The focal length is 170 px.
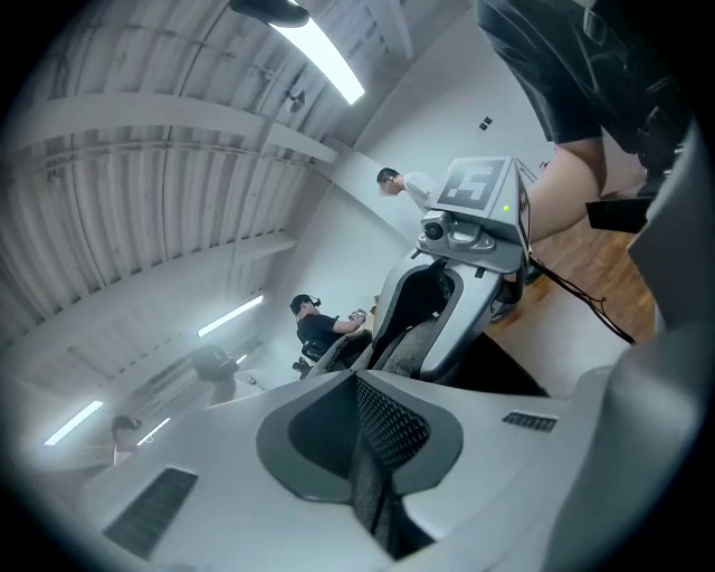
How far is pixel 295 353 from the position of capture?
4.476 meters

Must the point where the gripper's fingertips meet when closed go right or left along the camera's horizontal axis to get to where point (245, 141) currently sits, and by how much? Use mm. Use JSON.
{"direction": "left", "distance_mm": 1133}

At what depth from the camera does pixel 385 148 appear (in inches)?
80.32

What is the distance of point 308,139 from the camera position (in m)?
1.473

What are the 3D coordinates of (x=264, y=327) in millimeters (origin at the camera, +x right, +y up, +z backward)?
(-2726, -1334, -4584)

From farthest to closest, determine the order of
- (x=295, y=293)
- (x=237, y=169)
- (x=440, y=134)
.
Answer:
(x=295, y=293), (x=440, y=134), (x=237, y=169)

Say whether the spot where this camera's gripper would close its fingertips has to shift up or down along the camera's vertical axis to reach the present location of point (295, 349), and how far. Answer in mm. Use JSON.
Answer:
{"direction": "down", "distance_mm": 1798}

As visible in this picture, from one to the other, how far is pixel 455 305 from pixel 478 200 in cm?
9.3

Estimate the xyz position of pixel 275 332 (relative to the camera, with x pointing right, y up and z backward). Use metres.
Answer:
(-2.299, -1.409, -4.462)

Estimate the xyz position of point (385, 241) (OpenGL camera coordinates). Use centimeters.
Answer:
(48.1, 66.3, -262.9)

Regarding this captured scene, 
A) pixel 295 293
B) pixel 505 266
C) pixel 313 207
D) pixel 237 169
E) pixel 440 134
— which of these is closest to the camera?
pixel 505 266

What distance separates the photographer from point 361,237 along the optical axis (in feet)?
8.993

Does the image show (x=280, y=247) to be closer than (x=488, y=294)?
No

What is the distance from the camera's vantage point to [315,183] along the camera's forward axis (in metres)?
2.568

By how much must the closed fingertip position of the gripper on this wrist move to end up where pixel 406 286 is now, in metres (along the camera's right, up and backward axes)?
(0.045, 0.050, -0.063)

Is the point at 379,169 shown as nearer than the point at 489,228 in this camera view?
No

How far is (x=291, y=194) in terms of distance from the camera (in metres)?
2.522

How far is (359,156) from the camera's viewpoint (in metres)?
2.043

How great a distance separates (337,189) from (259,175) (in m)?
1.232

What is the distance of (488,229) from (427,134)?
2775 millimetres

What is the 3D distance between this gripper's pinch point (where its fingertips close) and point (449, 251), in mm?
123

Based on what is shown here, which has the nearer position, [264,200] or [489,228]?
[489,228]

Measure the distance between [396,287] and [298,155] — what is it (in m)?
2.730

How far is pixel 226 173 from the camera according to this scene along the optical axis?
1.348 m

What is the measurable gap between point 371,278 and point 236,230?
7.422 ft

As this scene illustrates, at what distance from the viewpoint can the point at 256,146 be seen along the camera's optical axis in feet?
4.499

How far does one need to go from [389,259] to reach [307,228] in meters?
1.560
